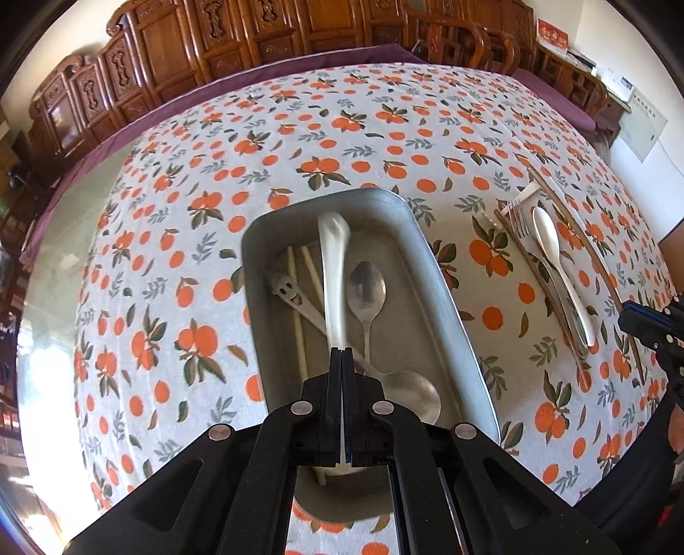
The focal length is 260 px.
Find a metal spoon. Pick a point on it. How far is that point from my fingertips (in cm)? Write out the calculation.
Where the fingertips would meet: at (341, 358), depth ≈ 13.1 cm
Metal spoon: at (367, 293), depth ≈ 19.9 cm
Forward = object depth − fingertip depth = 19.9 − 13.1 = 6.8 cm
Right of the fingertips ≈ 2.0 cm
Down from the fingertips ≈ -3.2 cm
Total distance = √(forward² + right² + down²) = √(6.8² + 2.0² + (-3.2)²) = 7.8 cm
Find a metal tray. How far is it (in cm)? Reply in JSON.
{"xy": [419, 334], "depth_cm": 19.4}
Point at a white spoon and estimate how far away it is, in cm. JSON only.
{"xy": [545, 230], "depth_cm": 21.2}
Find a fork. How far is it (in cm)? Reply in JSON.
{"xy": [518, 224], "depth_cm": 22.8}
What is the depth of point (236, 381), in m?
0.189
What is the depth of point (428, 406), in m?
0.167
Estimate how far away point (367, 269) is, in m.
0.202
